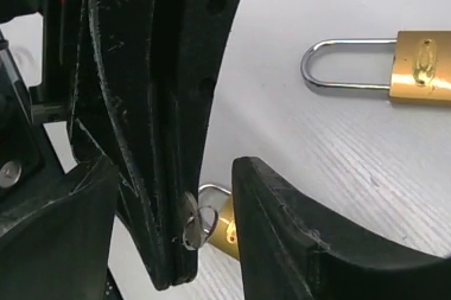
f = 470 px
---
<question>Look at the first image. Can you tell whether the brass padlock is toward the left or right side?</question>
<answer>right</answer>
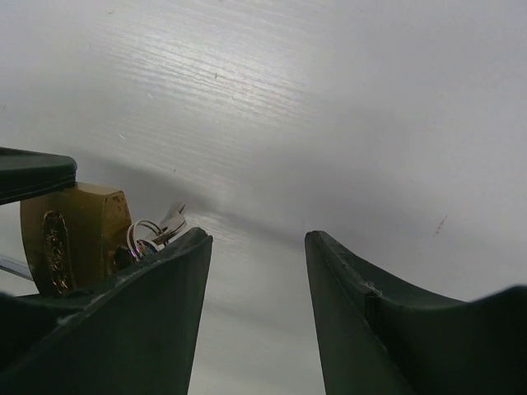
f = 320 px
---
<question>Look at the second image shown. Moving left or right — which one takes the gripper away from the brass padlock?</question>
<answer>right</answer>
